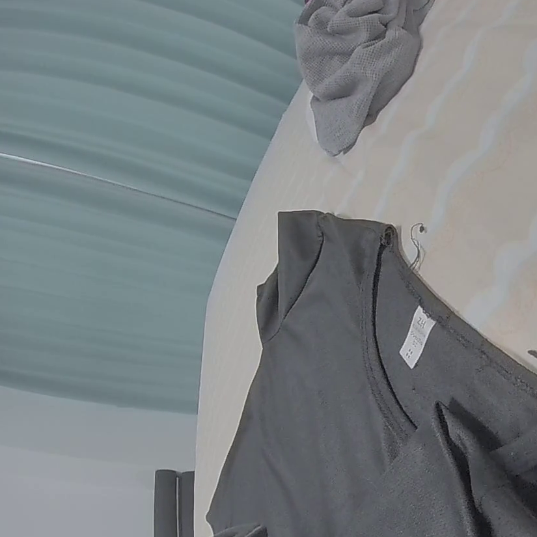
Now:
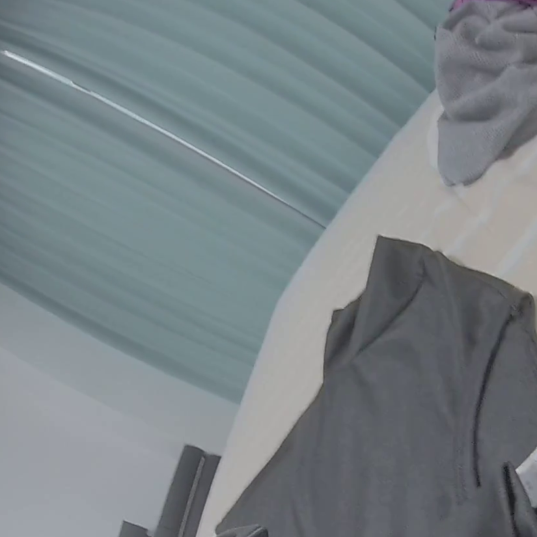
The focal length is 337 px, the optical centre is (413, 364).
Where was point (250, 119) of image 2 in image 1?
[139, 130]
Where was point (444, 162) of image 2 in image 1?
[322, 137]
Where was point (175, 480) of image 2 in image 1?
[157, 508]
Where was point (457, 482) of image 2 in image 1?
[369, 371]
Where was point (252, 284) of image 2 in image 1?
[178, 293]
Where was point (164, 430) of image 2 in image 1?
[131, 461]
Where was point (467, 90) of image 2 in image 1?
[327, 73]
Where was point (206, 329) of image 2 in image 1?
[145, 351]
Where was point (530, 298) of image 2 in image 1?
[392, 228]
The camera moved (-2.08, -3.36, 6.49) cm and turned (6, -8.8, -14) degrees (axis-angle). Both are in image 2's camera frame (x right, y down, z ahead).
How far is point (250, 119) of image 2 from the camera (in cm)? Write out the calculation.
Same point in image 1: (139, 130)
Lens distortion: too large to triangulate
Depth ~ 114.8 cm
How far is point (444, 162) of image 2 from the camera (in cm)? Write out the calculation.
Same point in image 1: (322, 137)
Lens distortion: too large to triangulate
Depth ~ 32.4 cm
